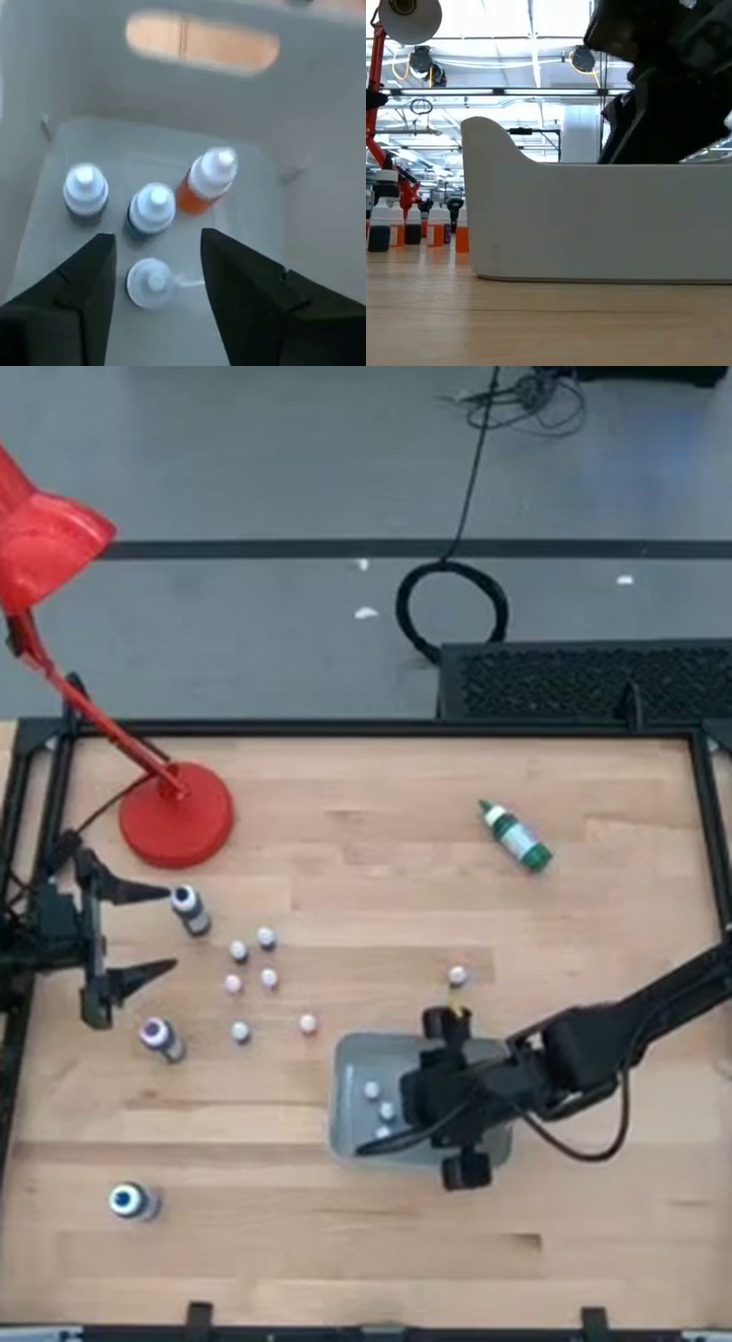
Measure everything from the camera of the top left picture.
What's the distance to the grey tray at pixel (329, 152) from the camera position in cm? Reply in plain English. Estimated at 14.6 cm.
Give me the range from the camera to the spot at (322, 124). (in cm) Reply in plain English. 14.9 cm or so.
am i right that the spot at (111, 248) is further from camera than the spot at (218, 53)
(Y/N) N
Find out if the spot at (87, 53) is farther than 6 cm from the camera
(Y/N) Y
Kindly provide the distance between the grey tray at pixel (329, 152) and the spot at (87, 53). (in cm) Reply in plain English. Looks like 10.8 cm.
